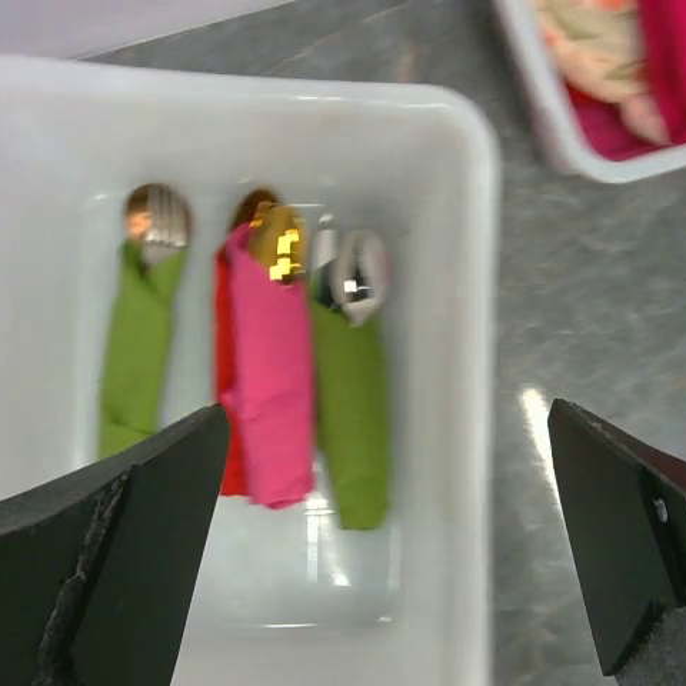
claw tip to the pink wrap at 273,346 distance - 10 inches.
